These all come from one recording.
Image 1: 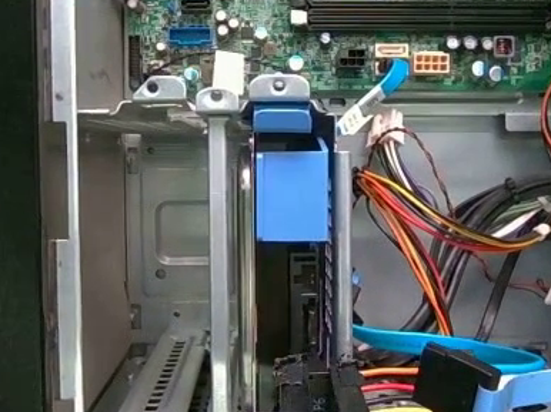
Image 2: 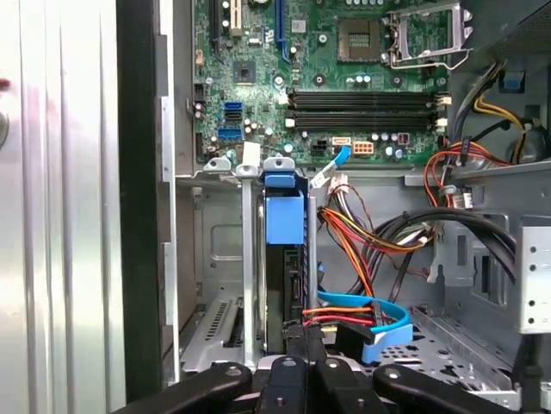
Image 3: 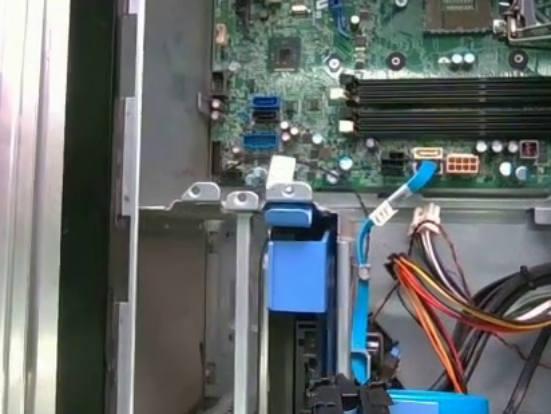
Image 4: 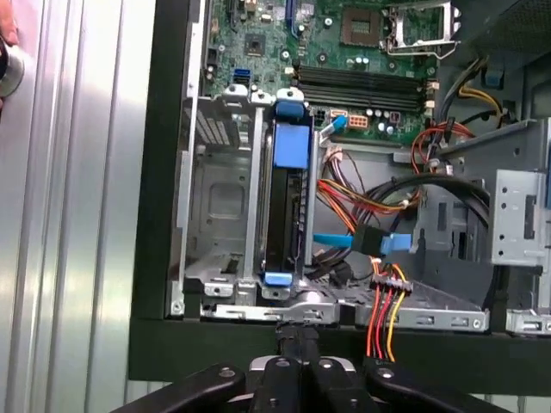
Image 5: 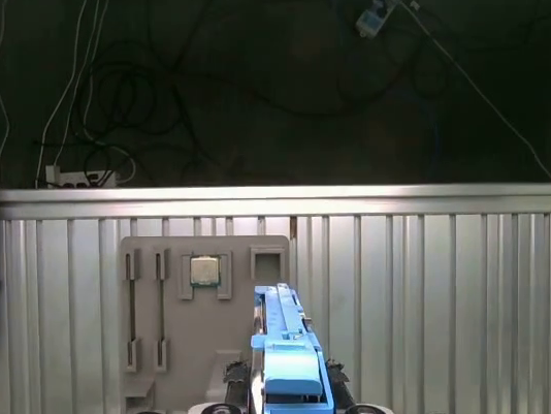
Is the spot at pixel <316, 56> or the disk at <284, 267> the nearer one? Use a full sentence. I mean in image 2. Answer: Of the disk at <284, 267> and the spot at pixel <316, 56>, the one nearer the lens is the disk at <284, 267>.
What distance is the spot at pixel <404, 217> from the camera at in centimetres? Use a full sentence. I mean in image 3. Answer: From the lens, the spot at pixel <404, 217> is about 33.6cm away.
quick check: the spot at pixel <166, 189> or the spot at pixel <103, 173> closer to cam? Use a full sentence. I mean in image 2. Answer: For the spot at pixel <166, 189> versus the spot at pixel <103, 173>, closer to the camera is the spot at pixel <166, 189>.
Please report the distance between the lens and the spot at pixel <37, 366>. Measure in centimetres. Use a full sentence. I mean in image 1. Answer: The range from the camera to the spot at pixel <37, 366> is 15.1cm.
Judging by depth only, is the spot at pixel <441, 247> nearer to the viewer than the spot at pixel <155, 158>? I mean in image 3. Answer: No.
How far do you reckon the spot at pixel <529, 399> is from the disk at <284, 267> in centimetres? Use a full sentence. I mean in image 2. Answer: The spot at pixel <529, 399> and the disk at <284, 267> are 15.3cm apart.
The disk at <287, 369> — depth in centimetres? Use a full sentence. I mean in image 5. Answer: Judging by eye, the disk at <287, 369> is 12.9cm from the camera.
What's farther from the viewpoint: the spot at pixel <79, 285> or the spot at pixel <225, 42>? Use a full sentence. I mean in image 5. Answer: Ranking the spot at pixel <79, 285> and the spot at pixel <225, 42> by depth, the farther comes out as the spot at pixel <225, 42>.
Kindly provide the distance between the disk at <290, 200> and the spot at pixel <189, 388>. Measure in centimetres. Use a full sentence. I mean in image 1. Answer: The real-world distance between the disk at <290, 200> and the spot at pixel <189, 388> is approximately 12.0cm.
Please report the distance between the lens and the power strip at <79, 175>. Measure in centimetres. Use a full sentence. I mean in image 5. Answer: The power strip at <79, 175> appears at a camera distance of 131.8cm.
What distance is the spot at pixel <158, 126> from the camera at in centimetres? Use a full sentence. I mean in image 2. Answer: Along the camera's viewing axis, the spot at pixel <158, 126> is 17.5cm out.
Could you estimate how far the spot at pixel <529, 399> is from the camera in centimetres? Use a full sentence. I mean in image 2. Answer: From where the picture was taken, the spot at pixel <529, 399> is about 18.6cm away.
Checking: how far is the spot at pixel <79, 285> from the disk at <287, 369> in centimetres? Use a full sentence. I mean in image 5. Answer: The spot at pixel <79, 285> and the disk at <287, 369> sit about 44.3cm from each other.
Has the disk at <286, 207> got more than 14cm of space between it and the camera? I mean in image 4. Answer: Yes.
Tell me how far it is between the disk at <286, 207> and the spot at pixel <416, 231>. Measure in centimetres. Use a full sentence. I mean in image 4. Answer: Measured in 3D, the distance from the disk at <286, 207> to the spot at pixel <416, 231> is 16.3cm.
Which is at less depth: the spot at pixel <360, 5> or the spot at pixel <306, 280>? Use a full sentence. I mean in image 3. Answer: Of the two, the spot at pixel <360, 5> and the spot at pixel <306, 280>, the one nearest the camera is the spot at pixel <306, 280>.
